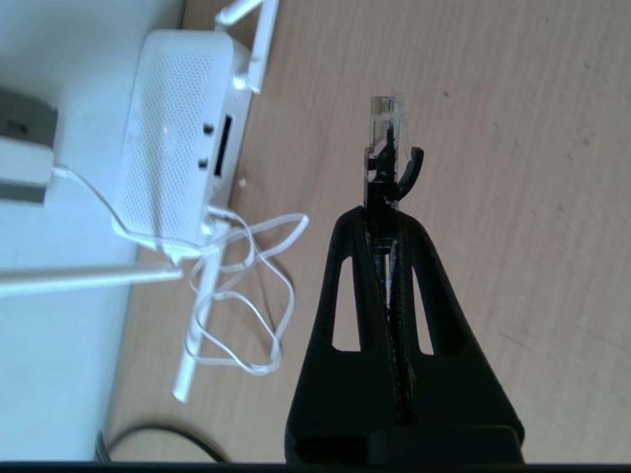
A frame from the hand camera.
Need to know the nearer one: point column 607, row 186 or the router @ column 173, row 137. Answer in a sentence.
Out of point column 607, row 186 and the router @ column 173, row 137, closest to the camera is point column 607, row 186.
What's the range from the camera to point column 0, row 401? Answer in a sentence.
The camera is separated from point column 0, row 401 by 396 mm.
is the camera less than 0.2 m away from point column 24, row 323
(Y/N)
N
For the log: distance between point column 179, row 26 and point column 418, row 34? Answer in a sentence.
A straight line from point column 179, row 26 to point column 418, row 34 would be 271 mm long.
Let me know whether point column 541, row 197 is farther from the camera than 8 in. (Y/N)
Y
